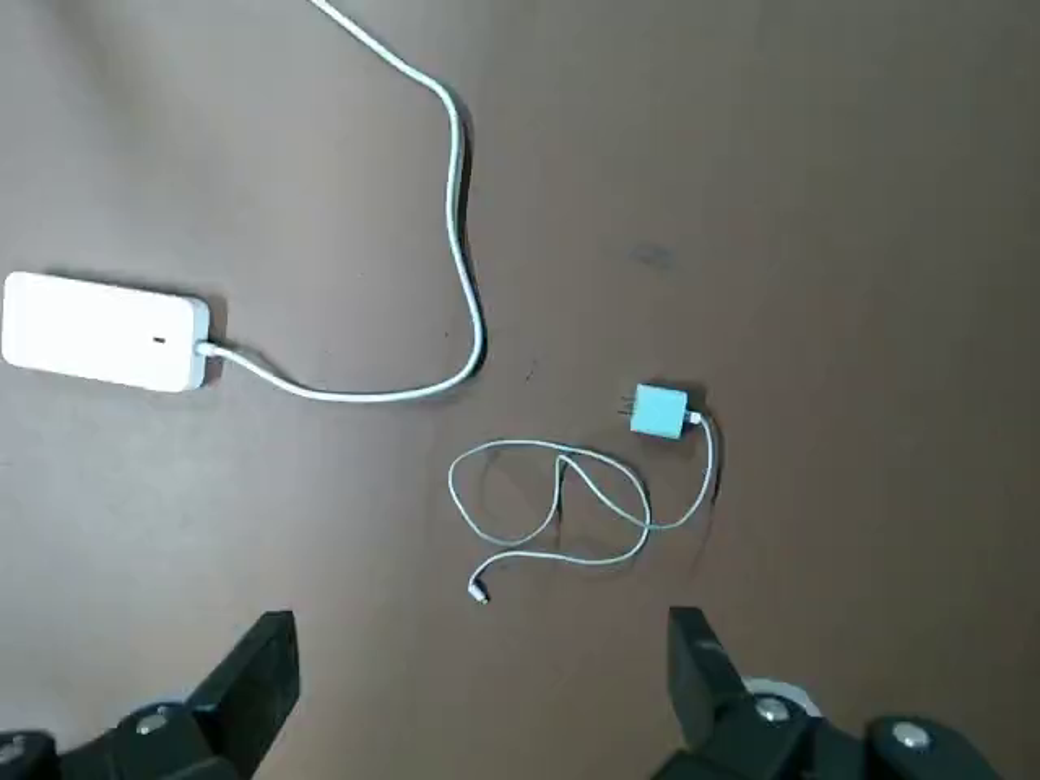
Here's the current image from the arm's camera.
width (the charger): 5.0 centimeters
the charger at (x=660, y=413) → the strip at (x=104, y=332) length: 51.0 centimeters
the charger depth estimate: 55.5 centimeters
